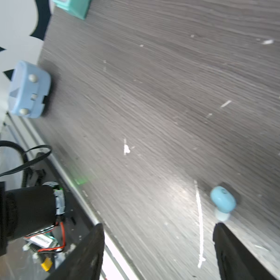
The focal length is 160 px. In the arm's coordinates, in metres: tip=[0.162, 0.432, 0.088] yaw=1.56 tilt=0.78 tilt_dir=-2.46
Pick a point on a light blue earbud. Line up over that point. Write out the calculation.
Light blue earbud: pixel (222, 200)
Where the gripper would land: (197, 202)
Gap right in the image ≈ 0.026 m
Gap up in the image ≈ 0.007 m
Image right, in the arm's axes = (cos(yaw), sin(yaw)) = (cos(1.56), sin(1.56)) = (0.011, 1.000)
Image up, in the arm's axes = (-sin(yaw), cos(yaw)) = (-1.000, 0.011)
Move = gap right × image right + gap up × image up = 0.026 × (0.011, 1.000) + 0.007 × (-1.000, 0.011) = (-0.007, 0.026) m
New position = tip + move = (0.162, 0.432) + (-0.007, 0.026) = (0.155, 0.458) m
Length of the move = √((-0.007)² + 0.026²) = 0.027 m
Lined up to begin with (within 0.02 m)? 0.027 ≥ 0.02, so no
